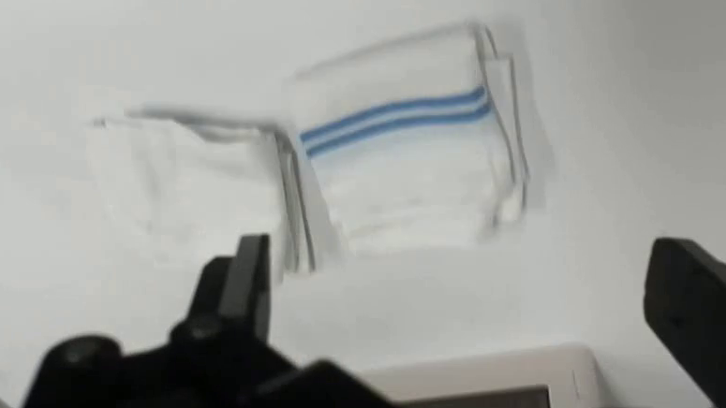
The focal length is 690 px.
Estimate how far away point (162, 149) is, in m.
0.639
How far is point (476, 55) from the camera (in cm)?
51.2
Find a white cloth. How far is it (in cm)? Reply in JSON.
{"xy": [403, 124], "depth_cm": 52.8}
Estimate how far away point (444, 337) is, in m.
0.705
